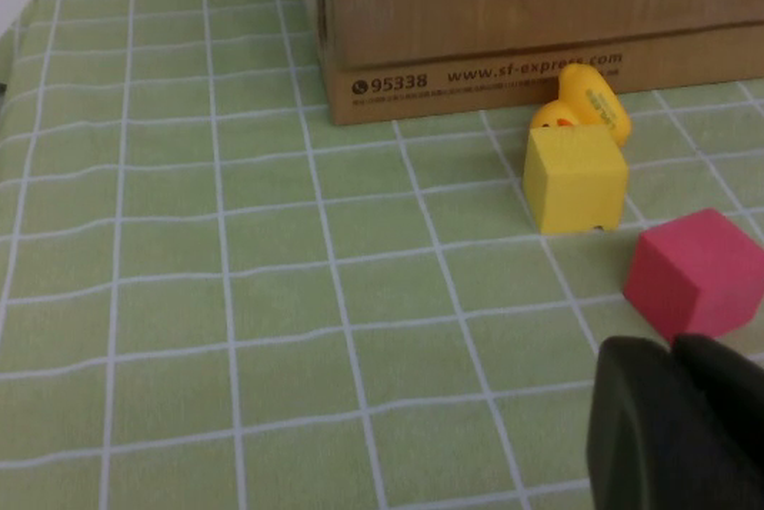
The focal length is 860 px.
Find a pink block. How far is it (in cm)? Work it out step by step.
Pixel: (700, 276)
Opposite edges: (645, 233), (747, 322)
Size in the image = sqrt((747 - 645)**2 + (322 - 233)**2) = 135 px
Real size ~ 5.6 cm
Distance from the camera = focal length * real size / size in the image = 860 * 5.6 / 135 = 35.7 cm
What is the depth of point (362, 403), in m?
0.349
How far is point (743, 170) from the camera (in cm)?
45.1
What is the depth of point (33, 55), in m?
0.577
